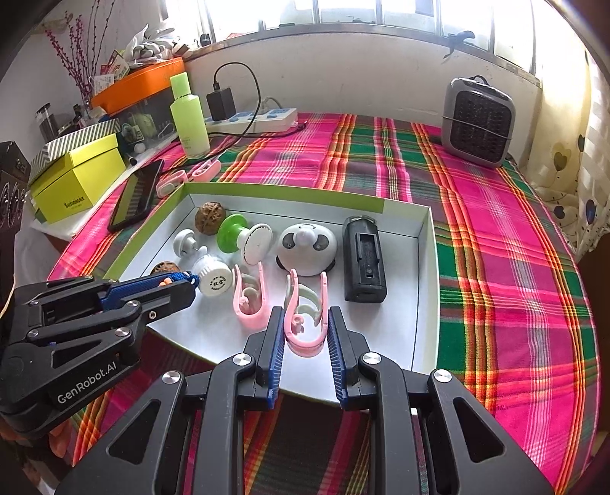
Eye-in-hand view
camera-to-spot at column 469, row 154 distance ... 10.5 in.
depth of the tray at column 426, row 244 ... 6.0 in.
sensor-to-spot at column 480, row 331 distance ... 4.9 in.
